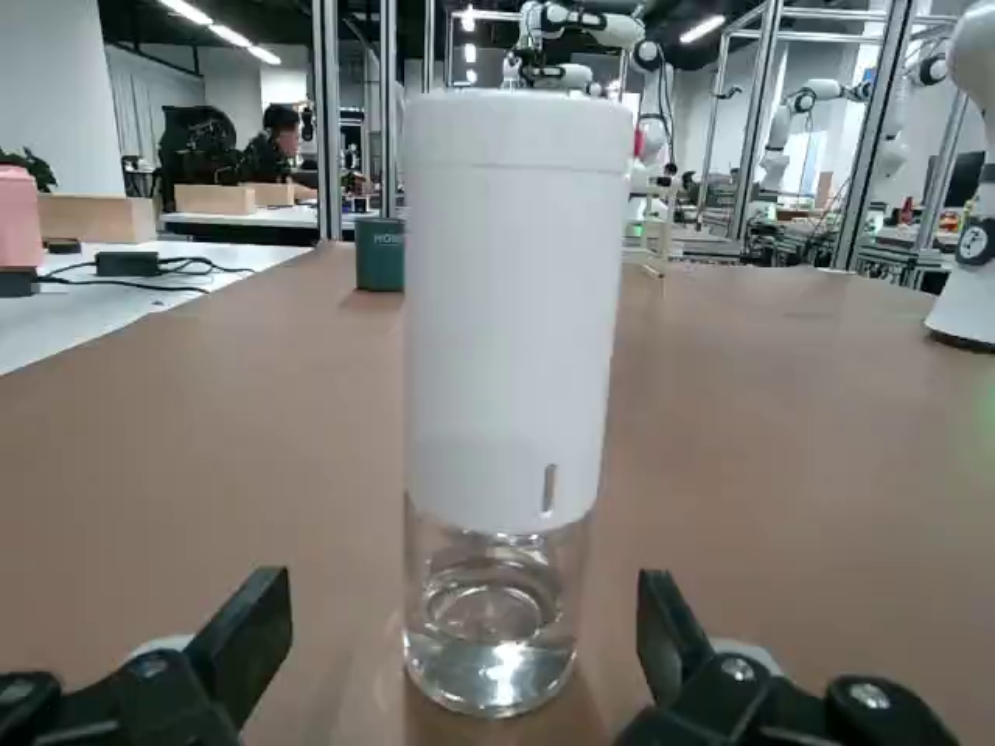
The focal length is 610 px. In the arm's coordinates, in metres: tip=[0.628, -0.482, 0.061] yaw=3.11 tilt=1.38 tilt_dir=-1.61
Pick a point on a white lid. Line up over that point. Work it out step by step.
White lid: at (457, 128)
Going straight down, the gripper lands: below the image
Gap right in the image ≈ -0.004 m
Gap up in the image ≈ 0.014 m
Image right, in the arm's axes = (cos(yaw), sin(yaw)) = (cos(3.11), sin(3.11)) = (-1.000, 0.032)
Image up, in the arm's axes = (-sin(yaw), cos(yaw)) = (-0.032, -1.000)
Move = gap right × image right + gap up × image up = -0.004 × (-1.000, 0.032) + 0.014 × (-0.032, -1.000) = (0.004, -0.014) m
New position = tip + move = (0.628, -0.482) + (0.004, -0.014) = (0.632, -0.496) m
Distance to move = √(0.004² + (-0.014)²) = 0.015 m
Already lined up (within 0.02 m)? 0.015 < 0.02, so yes
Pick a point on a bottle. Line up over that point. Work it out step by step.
Bottle: at (516, 182)
Going straight down, the gripper lands: below the image
Gap right in the image ≈ 0.009 m
Gap up in the image ≈ 0.012 m
Image right, in the arm's axes = (cos(yaw), sin(yaw)) = (cos(3.11), sin(3.11)) = (-1.000, 0.032)
Image up, in the arm's axes = (-sin(yaw), cos(yaw)) = (-0.032, -1.000)
Move = gap right × image right + gap up × image up = 0.009 × (-1.000, 0.032) + 0.012 × (-0.032, -1.000) = (-0.009, -0.012) m
New position = tip + move = (0.628, -0.482) + (-0.009, -0.012) = (0.619, -0.494) m
Distance to move = √((-0.009)² + (-0.012)²) = 0.015 m
Already lined up (within 0.02 m)? 0.015 < 0.02, so yes
